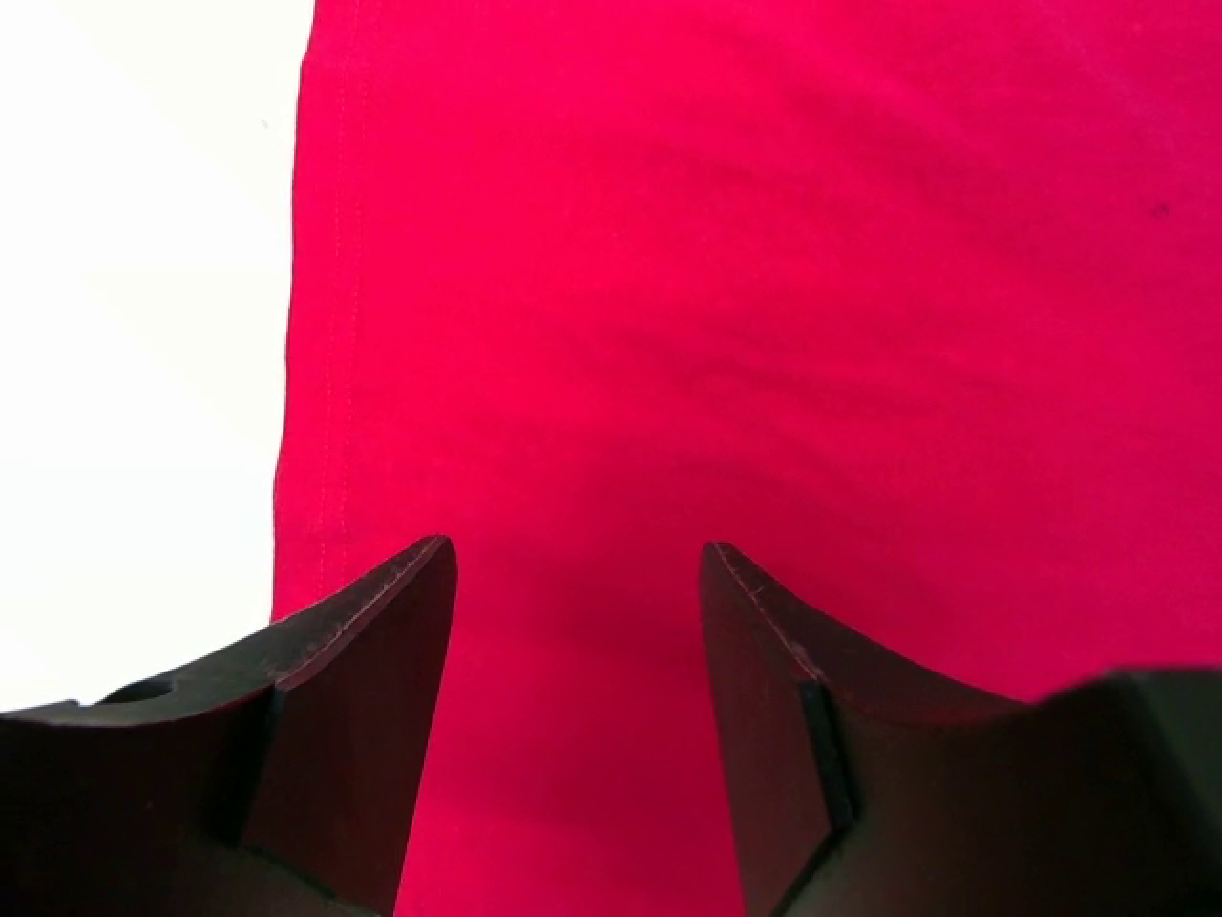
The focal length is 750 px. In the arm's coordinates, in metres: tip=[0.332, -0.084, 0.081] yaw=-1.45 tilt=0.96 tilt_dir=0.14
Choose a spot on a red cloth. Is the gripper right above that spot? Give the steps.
Red cloth: pixel (837, 287)
Spot straight below the gripper: (590, 548)
Offset right in the image ≈ 0.068 m
Offset up in the image ≈ 0.072 m
Image right, in the arm's axes = (cos(yaw), sin(yaw)) = (cos(-1.45), sin(-1.45)) = (0.121, -0.993)
Image up, in the arm's axes = (-sin(yaw), cos(yaw)) = (0.993, 0.121)
Move = offset right × image right + offset up × image up = 0.068 × (0.121, -0.993) + 0.072 × (0.993, 0.121) = (0.080, -0.059) m
Goal = tip + move = (0.332, -0.084) + (0.080, -0.059) = (0.412, -0.143) m
Length of the move = √(0.080² + (-0.059)²) = 0.099 m
Lined up (within 0.02 m)? 0.099 ≥ 0.02, so no
